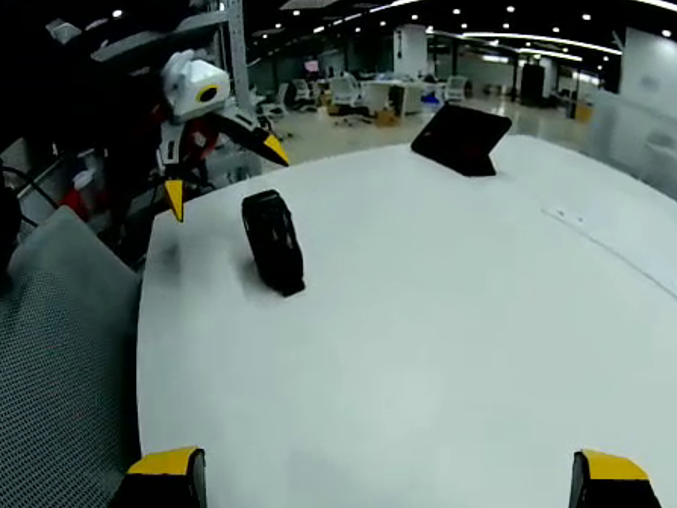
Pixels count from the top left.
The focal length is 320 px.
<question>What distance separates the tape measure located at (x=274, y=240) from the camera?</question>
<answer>32 cm</answer>
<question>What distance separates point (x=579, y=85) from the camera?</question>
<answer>378 cm</answer>
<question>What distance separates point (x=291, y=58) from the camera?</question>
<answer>516 cm</answer>
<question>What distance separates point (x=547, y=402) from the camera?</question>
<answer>17 cm</answer>
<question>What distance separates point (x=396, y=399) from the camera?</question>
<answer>20 cm</answer>
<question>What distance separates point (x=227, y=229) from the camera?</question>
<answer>47 cm</answer>
